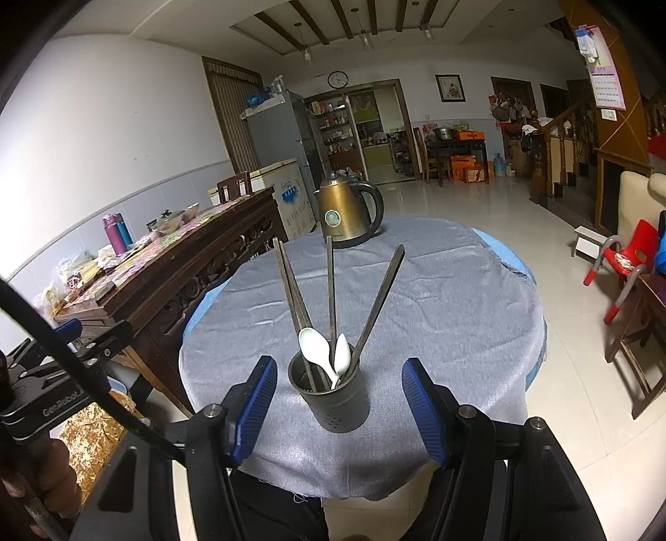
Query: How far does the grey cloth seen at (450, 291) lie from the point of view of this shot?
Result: 47.4 centimeters
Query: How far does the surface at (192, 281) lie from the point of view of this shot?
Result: 68.1 centimeters
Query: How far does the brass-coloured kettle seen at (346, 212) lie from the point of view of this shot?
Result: 72.6 centimeters
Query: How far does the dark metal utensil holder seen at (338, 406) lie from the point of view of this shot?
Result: 25.6 centimeters
